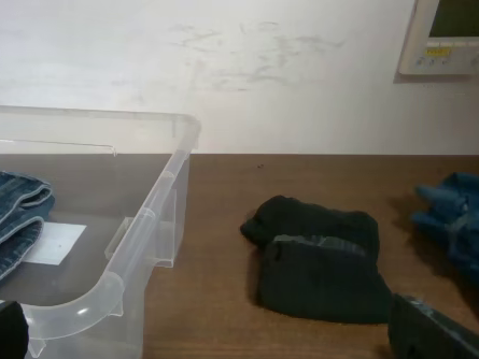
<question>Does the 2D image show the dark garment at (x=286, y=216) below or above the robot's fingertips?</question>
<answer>above</answer>
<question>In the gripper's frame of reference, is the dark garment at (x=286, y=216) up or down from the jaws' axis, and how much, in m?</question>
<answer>0.115 down</answer>
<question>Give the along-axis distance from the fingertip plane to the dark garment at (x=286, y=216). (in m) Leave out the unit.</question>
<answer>0.271</answer>
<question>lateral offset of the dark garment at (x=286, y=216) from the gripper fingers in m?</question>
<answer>0.104 right</answer>
